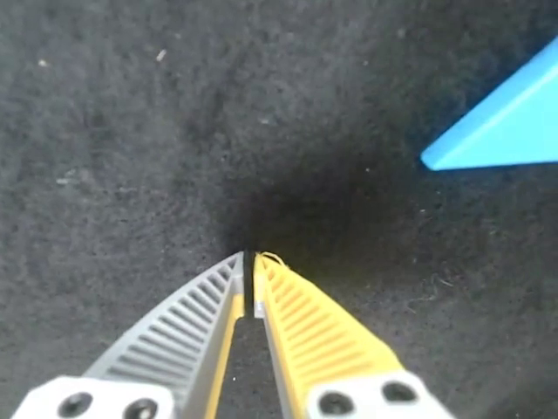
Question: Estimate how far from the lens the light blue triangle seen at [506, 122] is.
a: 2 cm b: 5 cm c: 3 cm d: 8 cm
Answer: d

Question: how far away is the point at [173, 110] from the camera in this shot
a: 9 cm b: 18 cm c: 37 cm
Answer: a

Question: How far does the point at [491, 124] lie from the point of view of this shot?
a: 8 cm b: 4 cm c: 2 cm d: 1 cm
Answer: a

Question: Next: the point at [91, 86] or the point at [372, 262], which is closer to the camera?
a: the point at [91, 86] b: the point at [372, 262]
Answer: a

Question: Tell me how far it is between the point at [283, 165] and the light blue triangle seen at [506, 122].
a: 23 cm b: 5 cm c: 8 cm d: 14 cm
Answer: b

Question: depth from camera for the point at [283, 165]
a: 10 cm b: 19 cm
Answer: a

